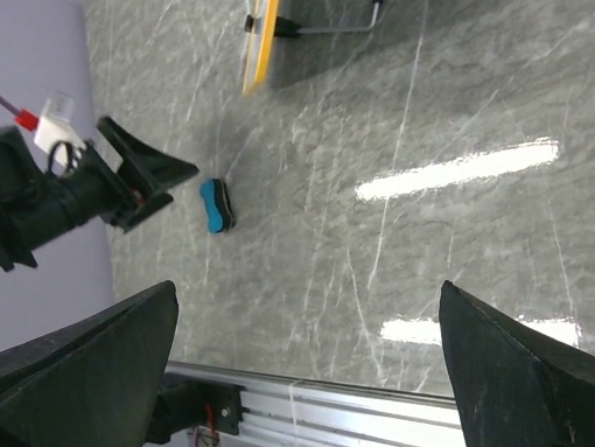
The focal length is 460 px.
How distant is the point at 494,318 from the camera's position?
10.6 cm

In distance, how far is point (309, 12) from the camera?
1.694ft

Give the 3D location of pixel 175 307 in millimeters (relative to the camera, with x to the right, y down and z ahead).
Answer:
(-40, 27, 150)

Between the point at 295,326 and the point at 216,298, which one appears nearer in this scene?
the point at 295,326

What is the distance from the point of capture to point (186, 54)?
0.687m

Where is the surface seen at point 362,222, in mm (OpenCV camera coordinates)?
(68, -1, 477)

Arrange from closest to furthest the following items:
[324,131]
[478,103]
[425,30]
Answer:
[478,103] < [425,30] < [324,131]

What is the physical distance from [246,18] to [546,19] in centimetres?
35.9

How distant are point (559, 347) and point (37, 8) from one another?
1069 millimetres

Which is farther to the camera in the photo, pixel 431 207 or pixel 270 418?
pixel 270 418

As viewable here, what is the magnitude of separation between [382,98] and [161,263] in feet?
1.557

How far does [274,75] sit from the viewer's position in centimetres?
56.0

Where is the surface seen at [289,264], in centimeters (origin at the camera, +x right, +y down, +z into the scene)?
(-0.9, 5.0, 55.5)

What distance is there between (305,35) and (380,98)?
0.133 m

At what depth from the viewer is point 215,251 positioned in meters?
0.659

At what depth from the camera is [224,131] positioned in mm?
632

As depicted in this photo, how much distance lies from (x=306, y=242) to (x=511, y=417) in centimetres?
44.8

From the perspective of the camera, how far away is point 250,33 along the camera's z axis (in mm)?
576

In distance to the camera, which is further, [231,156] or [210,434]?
[210,434]

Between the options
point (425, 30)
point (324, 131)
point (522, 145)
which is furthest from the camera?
point (324, 131)

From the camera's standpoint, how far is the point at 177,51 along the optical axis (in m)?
0.701

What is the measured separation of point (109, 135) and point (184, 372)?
1.274 feet

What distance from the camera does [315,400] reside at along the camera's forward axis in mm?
532
